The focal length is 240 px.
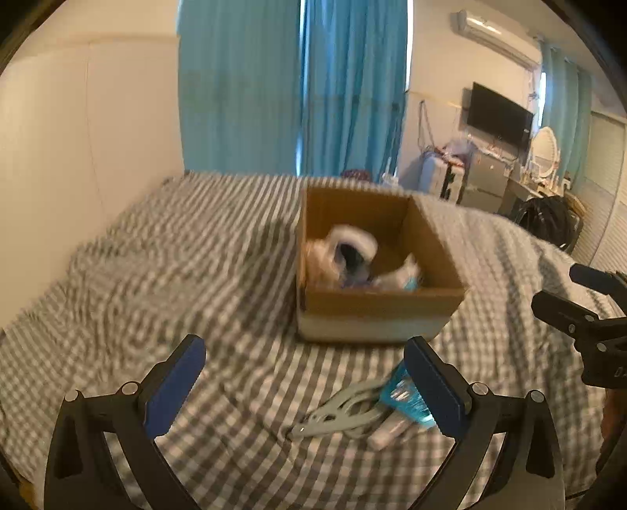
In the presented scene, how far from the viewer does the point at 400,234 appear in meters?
0.402

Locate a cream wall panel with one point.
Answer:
[78,137]

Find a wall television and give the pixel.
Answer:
(500, 114)

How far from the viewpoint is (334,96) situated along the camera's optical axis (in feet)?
5.717

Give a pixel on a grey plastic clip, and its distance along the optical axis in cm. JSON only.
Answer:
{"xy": [341, 412], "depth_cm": 21.8}

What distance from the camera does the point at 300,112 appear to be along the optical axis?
1866mm

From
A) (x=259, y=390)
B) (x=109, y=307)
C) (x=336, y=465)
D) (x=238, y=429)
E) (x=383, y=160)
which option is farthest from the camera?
(x=383, y=160)

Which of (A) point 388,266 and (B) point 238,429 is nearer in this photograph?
(B) point 238,429

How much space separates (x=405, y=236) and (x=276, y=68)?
1.530 metres

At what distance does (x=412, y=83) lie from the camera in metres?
1.448

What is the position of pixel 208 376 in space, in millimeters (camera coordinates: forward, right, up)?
(233, -106, -119)

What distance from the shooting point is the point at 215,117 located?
2.732ft

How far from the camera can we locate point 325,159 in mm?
2116

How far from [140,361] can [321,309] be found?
0.206m

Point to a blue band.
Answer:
(411, 284)

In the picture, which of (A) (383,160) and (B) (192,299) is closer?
(B) (192,299)

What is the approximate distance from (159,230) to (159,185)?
239mm

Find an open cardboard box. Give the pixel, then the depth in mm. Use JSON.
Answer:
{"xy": [376, 306], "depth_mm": 224}

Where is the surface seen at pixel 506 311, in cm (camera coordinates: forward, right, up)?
(29.8, 34.5, -7.3)

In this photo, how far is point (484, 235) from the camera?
44.5 centimetres

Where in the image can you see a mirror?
[547, 147]

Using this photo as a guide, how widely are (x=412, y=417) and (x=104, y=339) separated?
38.9 cm

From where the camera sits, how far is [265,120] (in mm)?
1271
